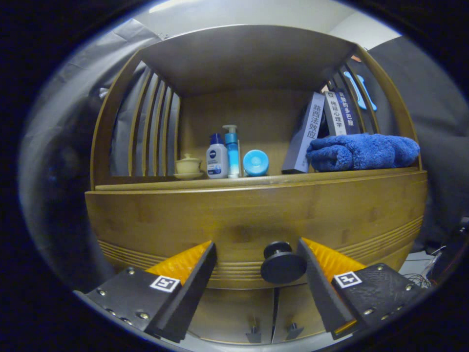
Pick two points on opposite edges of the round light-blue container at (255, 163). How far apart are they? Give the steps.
Actual size ≈ 3.0 cm
Edges: (243, 163), (268, 163)
Size in the image = 268 − 243 = 25 px
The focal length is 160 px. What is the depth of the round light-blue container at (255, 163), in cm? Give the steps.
Depth = focal length × actual size / size in the image = 160 × 3.0 / 25 = 19.2 cm
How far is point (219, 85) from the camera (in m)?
0.45
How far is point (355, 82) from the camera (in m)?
0.27
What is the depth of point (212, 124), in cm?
50.0
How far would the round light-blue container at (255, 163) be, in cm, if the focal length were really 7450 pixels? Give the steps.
Depth = focal length × actual size / size in the image = 7450 × 3.0 / 25 = 894.0 cm
